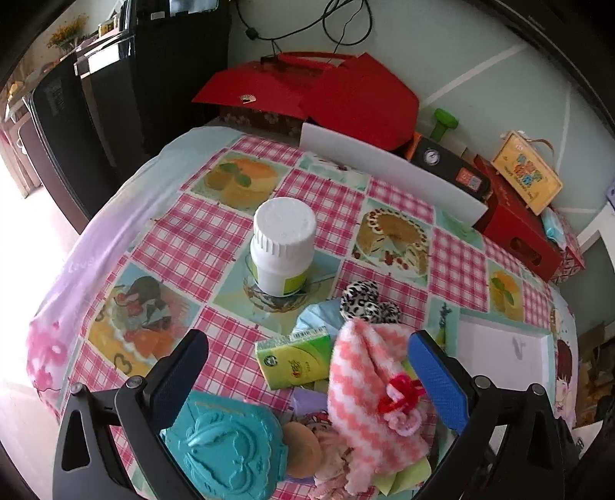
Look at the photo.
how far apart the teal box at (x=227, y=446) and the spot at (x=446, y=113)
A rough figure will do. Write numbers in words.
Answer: Seventy-five centimetres
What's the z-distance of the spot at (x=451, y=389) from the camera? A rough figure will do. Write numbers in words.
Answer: Six centimetres
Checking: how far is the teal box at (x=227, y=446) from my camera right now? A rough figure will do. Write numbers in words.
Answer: Eleven centimetres
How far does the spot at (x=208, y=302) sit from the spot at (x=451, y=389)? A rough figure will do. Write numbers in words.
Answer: Twenty-four centimetres
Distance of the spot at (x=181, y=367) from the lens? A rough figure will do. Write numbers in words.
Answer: Eight centimetres
